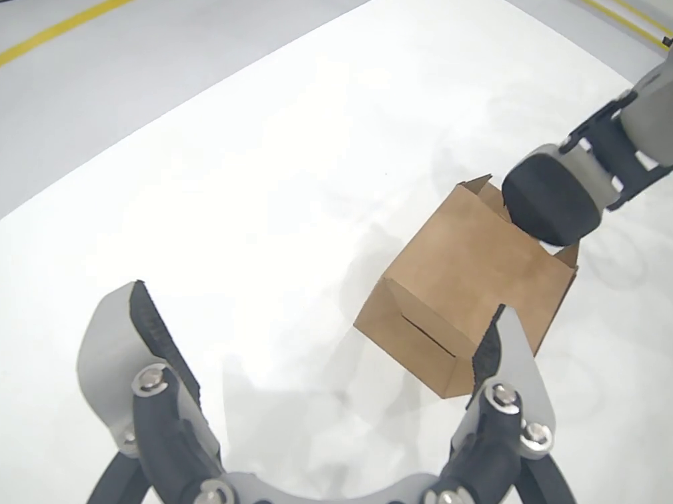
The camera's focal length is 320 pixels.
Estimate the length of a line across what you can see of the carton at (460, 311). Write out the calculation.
Physical size: about 11.0 cm
Edge pixels: (411, 372), (524, 233)
Apparent size = sqrt((524 - 411)^2 + (372 - 233)^2) = 179 px
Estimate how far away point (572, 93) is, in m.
0.38
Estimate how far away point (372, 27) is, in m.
0.37
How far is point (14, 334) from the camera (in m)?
0.18
